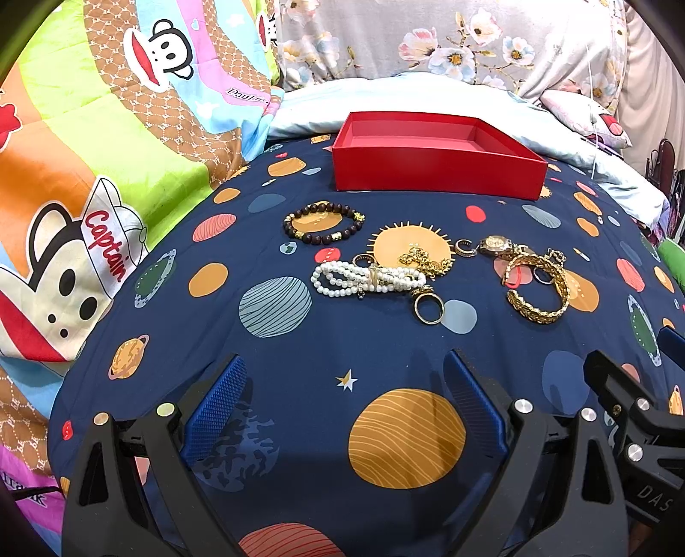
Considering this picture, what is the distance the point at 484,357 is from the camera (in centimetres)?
12.7

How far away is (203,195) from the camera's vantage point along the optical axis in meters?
0.32

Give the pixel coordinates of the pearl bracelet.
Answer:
[368, 279]

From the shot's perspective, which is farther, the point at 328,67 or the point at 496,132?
the point at 328,67

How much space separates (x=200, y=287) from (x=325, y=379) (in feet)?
0.40

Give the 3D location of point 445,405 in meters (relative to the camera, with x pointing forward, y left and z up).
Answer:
(0.112, -0.050, -0.062)

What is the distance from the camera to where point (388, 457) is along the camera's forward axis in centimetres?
9.7

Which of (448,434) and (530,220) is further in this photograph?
(530,220)

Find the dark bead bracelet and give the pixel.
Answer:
(324, 223)

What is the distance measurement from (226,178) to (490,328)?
396 millimetres

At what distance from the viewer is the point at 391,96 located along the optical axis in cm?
64.4

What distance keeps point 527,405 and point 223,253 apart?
22.8 cm

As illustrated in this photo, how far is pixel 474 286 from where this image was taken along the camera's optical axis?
0.539ft

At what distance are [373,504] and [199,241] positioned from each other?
252mm

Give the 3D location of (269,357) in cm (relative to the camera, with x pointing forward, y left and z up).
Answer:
(13.9, 4.1, -4.4)

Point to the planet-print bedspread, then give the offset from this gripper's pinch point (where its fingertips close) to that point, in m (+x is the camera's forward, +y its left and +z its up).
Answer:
[385, 356], offset (0.005, -0.023, -0.007)

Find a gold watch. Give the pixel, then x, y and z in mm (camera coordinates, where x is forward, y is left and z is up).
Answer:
(499,244), at (179, -122, 27)

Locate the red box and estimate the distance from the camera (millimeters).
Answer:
(437, 172), 235 millimeters

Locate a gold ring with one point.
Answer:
[428,308]

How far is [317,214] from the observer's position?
0.790ft

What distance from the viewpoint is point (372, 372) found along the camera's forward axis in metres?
0.13

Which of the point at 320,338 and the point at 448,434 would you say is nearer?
the point at 448,434

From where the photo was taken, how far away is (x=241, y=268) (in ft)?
0.64
